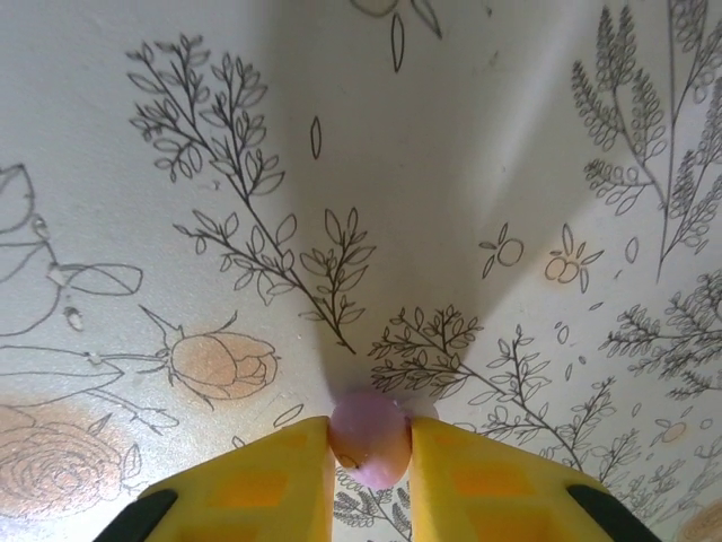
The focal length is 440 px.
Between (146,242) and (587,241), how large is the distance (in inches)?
3.20

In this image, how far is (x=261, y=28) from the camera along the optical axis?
5.5 cm

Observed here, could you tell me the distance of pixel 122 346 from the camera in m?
0.072

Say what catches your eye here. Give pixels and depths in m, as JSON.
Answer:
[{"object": "small lilac earbud", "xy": [370, 435], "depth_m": 0.081}]

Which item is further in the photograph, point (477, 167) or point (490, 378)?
point (490, 378)

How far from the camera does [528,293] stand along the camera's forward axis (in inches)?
3.62

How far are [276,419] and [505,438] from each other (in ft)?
0.209

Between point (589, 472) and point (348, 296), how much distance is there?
0.114 m

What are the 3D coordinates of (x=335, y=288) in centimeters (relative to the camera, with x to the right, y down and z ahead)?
(-0.5, 0.3, 7.8)

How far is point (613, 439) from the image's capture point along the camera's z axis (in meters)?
0.134

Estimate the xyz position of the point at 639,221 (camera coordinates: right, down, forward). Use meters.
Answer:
(0.057, -0.010, 0.090)

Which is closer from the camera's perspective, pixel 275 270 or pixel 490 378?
pixel 275 270

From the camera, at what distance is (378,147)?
67 millimetres

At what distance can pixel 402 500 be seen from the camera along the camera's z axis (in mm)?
118

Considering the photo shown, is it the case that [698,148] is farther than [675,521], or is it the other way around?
[675,521]

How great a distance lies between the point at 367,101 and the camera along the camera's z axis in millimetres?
63

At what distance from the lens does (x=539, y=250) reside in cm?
8.7
